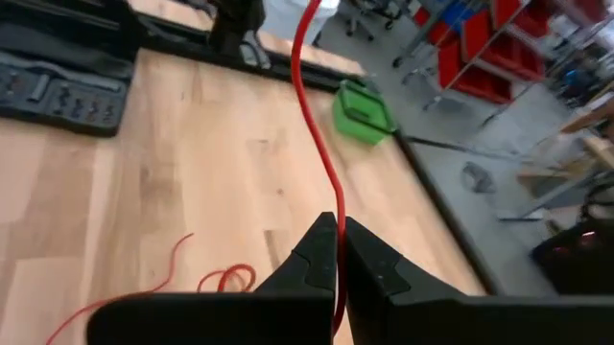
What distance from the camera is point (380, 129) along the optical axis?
587mm

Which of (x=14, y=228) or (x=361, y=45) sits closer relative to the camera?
(x=14, y=228)

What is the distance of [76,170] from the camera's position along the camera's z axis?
1.034 feet

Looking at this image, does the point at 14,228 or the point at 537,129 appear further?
the point at 537,129

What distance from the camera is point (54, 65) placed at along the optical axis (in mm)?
352

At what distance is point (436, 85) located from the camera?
296.6 centimetres

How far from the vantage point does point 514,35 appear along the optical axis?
2.57 metres

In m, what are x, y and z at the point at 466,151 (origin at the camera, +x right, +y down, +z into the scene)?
(1.447, -0.204, 2.831)

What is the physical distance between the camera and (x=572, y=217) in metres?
2.60

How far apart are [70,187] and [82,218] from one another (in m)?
0.04

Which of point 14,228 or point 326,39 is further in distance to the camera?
point 326,39

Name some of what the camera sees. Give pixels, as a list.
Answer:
- red cord (341, 209)

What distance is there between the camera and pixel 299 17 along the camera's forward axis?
1.57 metres

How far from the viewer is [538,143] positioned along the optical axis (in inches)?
157.12

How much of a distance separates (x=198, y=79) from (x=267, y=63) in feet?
0.46

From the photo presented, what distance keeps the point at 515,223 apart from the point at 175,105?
270.3cm

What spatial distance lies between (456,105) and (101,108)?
12.205 feet

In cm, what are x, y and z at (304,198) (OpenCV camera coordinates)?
(-0.6, 3.5, 44.1)
